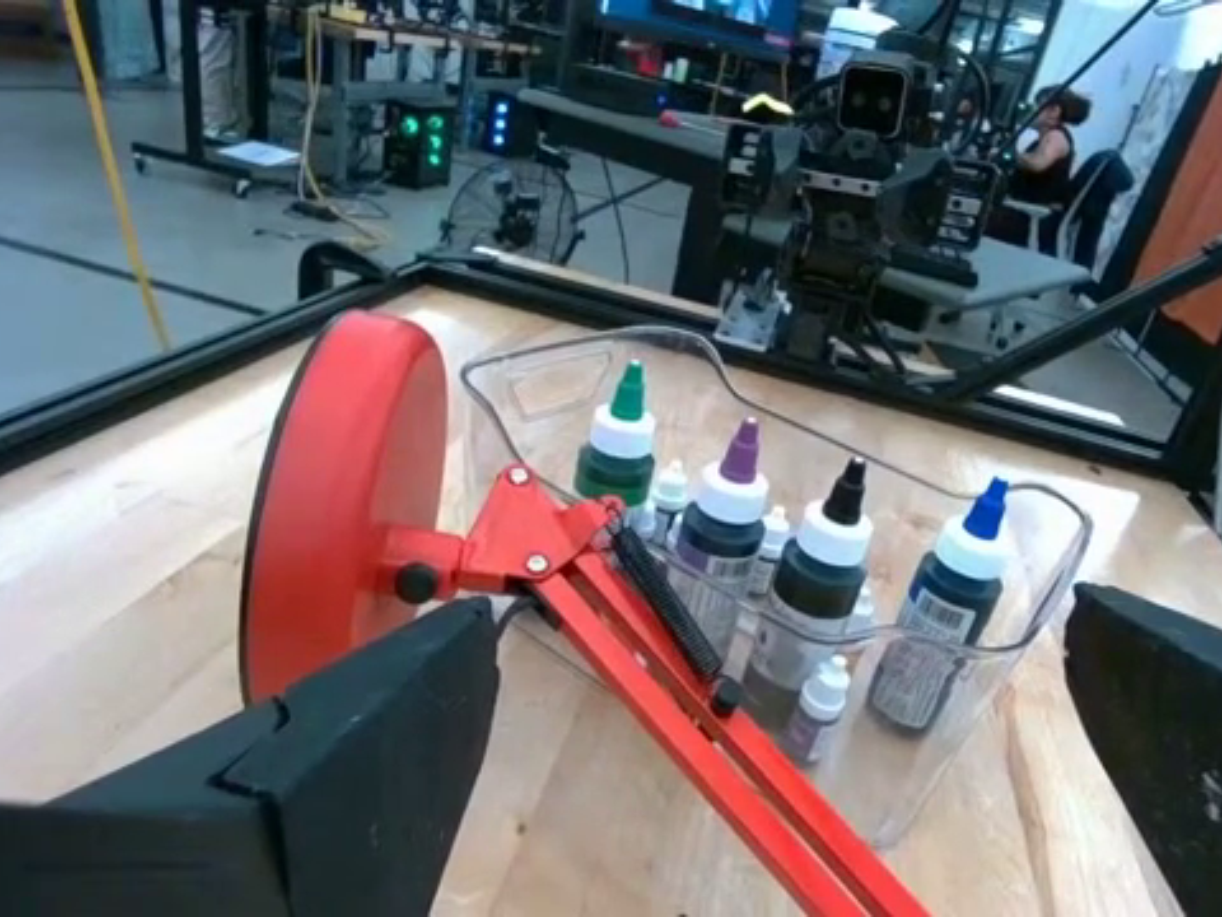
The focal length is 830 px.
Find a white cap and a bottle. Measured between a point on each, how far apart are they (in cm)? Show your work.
White cap: pixel (826, 691), depth ≈ 32.6 cm
Bottle: pixel (955, 589), depth ≈ 33.4 cm
Difference in the image plane ≈ 6.7 cm
Depth difference = 33.4 − 32.6 = 0.8 cm
Distance = √(difference in the image plane² + depth difference²) = √(6.7² + 0.8²) = 6.7 cm
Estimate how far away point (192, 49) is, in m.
3.68
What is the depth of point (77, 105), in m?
4.69
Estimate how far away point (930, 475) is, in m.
0.63
